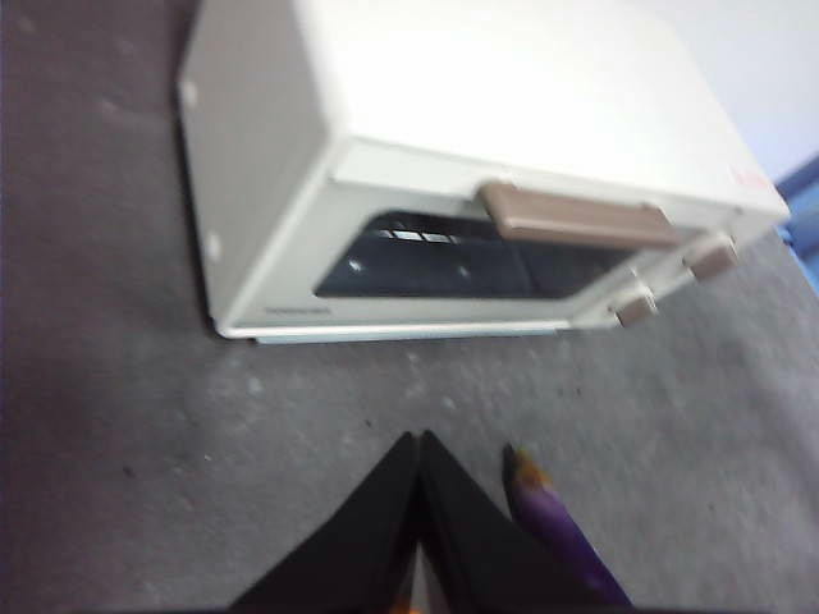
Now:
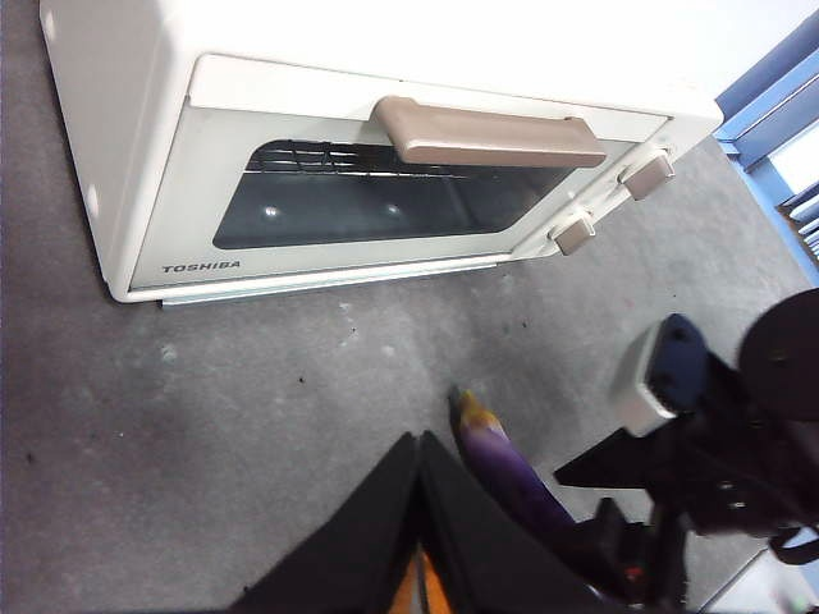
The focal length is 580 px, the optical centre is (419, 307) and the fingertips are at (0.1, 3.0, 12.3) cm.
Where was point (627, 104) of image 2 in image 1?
[700, 196]
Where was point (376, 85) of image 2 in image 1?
[484, 171]
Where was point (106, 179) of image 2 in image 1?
[233, 230]
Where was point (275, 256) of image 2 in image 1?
[359, 306]
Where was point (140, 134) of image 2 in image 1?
[279, 198]
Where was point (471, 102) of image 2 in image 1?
[562, 189]
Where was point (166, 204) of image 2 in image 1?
[285, 256]
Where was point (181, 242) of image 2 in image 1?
[286, 288]
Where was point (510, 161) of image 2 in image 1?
[589, 240]
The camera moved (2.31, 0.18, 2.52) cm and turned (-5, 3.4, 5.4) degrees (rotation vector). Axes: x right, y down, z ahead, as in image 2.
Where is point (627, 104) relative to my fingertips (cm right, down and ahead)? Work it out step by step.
In image 1: (700, 196)
Lens distortion: small
With the camera's turn undone = (700, 196) rotated by (5, -3.4, -5.4) degrees = (651, 122)
Shift in x = 651 - 627 = 24 px
Pixels from centre = 651 - 419 = 232 px
Depth = (focal length · move right - pixels from centre · move ahead) / shift = (580 · 2.31 - 232 · 2.52) / 24 = (1339.8 - 584.64) / 24 = 755.16 / 24 = 31.5 cm
Right of the camera = (x - centre x) · depth / focal length = (627 - 419) · 31.5 / 580 = 11.3 cm
Down from the camera = (y - centre y) · depth / focal length = (104 - 307) · 31.5 / 580 = -11.0 cm
Offset = (right, down, depth) - fingertips = (11.3, -11.0, 31.5) - (0.1, 3.0, 12.3) = (11.2, -14.0, 19.2) cm
Between the fingers? no
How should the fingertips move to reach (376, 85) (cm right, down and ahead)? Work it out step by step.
In image 1: (484, 171)
Lens distortion: small
With the camera's turn undone = (484, 171) rotated by (5, -3.4, -5.4) degrees = (435, 113)
Shift in x = 435 - 376 = 59 px
Pixels from centre = 435 - 419 = 16 px
Depth = (focal length · move right - pixels from centre · move ahead) / shift = (580 · 2.31 - 16 · 2.52) / 59 = (1339.8 - 40.32) / 59 = 1299.48 / 59 = 22.0 cm
Right of the camera = (x - centre x) · depth / focal length = (376 - 419) · 22.0 / 580 = -1.6 cm
Down from the camera = (y - centre y) · depth / focal length = (85 - 307) · 22.0 / 580 = -8.4 cm
Offset = (right, down, depth) - fingertips = (-1.6, -8.4, 22.0) - (0.1, 3.0, 12.3) = (-1.7, -11.4, 9.7) cm
Between the fingers? no
